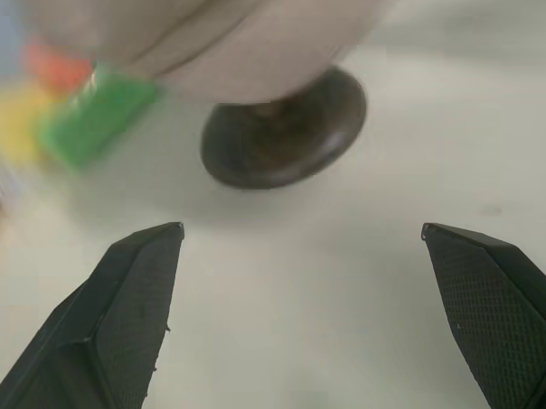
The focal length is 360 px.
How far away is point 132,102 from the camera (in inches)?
17.09

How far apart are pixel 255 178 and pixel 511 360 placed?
0.844 feet

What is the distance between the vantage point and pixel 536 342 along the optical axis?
0.062 metres

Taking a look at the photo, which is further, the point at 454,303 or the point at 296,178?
the point at 296,178

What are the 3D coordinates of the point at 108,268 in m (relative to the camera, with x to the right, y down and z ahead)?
(-0.032, 0.013, 0.070)

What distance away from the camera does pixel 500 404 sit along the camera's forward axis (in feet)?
0.230

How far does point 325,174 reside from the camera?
0.304 m

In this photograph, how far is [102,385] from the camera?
60mm

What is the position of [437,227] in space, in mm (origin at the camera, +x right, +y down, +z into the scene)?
(45, 6, 98)

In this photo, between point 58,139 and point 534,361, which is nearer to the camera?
point 534,361

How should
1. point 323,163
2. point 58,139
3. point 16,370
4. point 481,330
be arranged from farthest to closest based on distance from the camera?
point 58,139 > point 323,163 > point 481,330 > point 16,370

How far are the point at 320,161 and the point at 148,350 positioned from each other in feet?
0.790

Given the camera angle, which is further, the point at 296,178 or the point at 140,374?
the point at 296,178

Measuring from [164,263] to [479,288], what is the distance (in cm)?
7.3

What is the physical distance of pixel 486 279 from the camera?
0.075 meters

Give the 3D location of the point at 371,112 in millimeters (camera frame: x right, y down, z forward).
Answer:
(91, -85, 329)

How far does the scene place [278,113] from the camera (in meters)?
0.321

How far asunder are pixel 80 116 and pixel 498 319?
450 millimetres

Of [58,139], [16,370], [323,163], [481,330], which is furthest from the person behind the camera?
[58,139]

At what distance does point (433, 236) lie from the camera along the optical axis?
0.098 meters

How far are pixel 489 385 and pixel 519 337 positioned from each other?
1.6 centimetres

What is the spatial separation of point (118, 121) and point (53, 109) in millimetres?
79

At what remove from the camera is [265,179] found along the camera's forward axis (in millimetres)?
307
